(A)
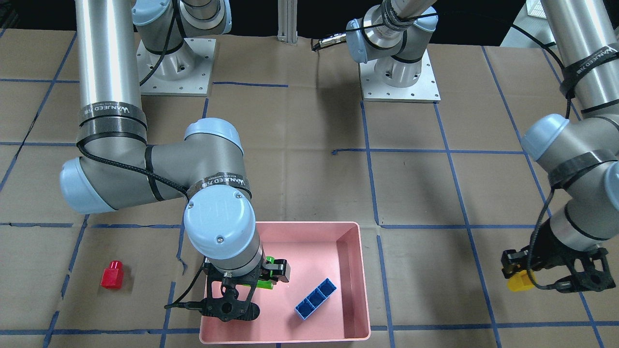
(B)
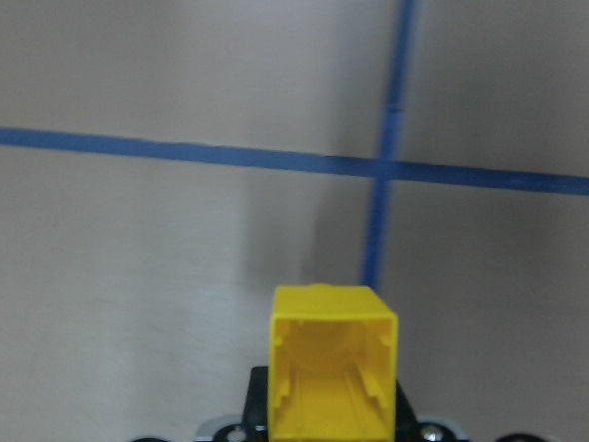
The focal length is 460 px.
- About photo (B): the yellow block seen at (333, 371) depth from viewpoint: 15.6 centimeters
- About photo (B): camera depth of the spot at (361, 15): 25.4 centimeters
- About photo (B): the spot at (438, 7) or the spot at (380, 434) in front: The spot at (380, 434)
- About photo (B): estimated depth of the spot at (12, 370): 25.8 centimeters
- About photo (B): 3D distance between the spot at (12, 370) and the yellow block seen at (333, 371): 20.4 centimeters
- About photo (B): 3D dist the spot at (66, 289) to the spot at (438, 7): 26.0 centimeters
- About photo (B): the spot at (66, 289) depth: 25.7 centimeters
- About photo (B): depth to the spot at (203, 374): 25.8 centimeters
